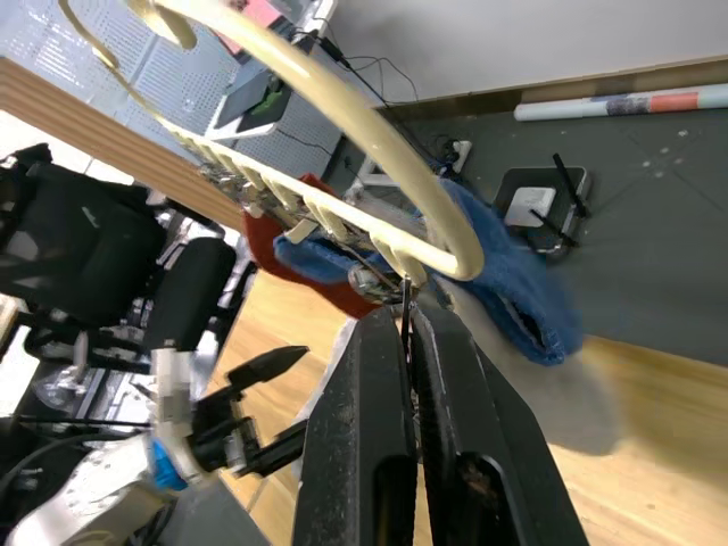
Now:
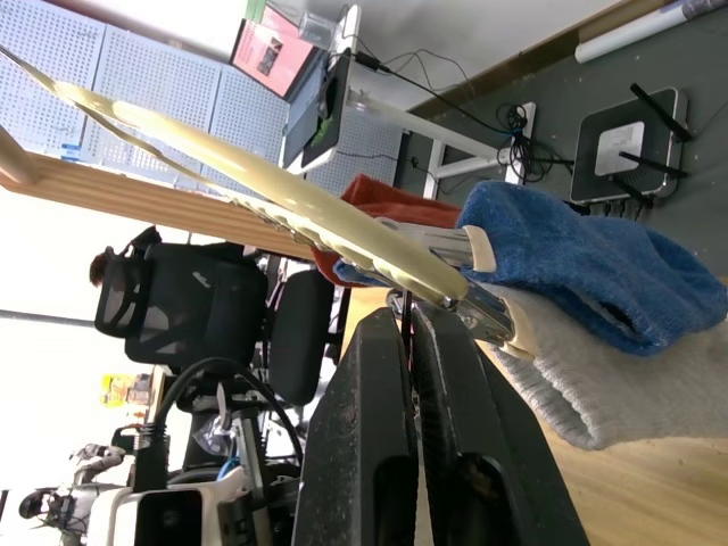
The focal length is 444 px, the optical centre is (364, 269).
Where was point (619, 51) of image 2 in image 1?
[551, 122]
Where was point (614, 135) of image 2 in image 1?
[528, 193]
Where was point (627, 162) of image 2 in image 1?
[533, 219]
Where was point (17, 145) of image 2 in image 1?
out of view
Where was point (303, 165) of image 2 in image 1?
[238, 130]
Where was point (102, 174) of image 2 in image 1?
[12, 66]
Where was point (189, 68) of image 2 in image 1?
out of view
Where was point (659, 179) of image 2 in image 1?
[554, 241]
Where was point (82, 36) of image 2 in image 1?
out of view
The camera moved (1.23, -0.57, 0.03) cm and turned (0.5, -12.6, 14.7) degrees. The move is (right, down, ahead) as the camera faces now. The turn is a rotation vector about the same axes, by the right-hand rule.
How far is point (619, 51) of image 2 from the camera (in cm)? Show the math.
In image 1: (551, 122)
Lens distortion: small
Without the rotation = (551, 122) rotated by (-0.5, 12.6, -14.7) degrees = (627, 48)
Parallax in x = 627 − 619 = 8 px, too small to triangulate
Depth by eye ≈ 119.0 cm
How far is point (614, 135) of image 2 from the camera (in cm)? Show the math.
In image 1: (528, 193)
Lens distortion: small
Without the rotation = (528, 193) rotated by (-0.5, 12.6, -14.7) degrees = (621, 132)
Parallax in x = 621 − 614 = 7 px, too small to triangulate
Depth by eye ≈ 109.4 cm
